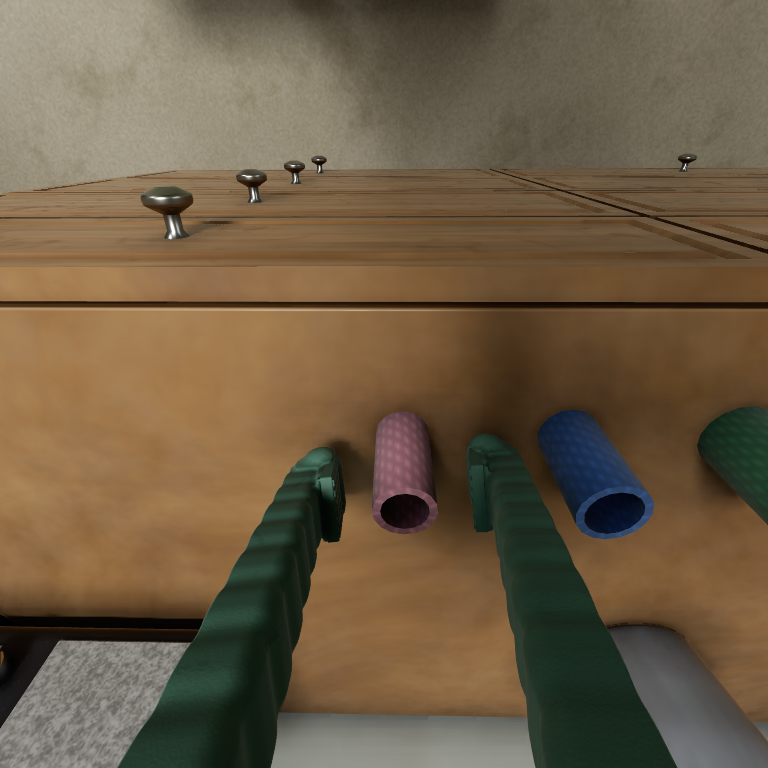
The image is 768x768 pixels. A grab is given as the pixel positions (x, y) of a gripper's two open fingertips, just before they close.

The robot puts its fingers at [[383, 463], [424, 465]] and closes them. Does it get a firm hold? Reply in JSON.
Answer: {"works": false, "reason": "too_narrow"}

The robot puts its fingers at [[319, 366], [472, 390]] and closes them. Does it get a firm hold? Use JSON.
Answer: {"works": false, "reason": "misses"}

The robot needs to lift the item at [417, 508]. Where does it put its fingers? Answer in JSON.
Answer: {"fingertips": [[355, 469], [452, 467]]}

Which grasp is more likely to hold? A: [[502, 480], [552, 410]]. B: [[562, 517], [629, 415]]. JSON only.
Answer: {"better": "B", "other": "misses"}

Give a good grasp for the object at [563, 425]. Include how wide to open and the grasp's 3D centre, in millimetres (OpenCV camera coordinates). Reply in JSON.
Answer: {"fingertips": [[537, 491], [642, 446]], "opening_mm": 58, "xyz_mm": [110, 46, 222]}

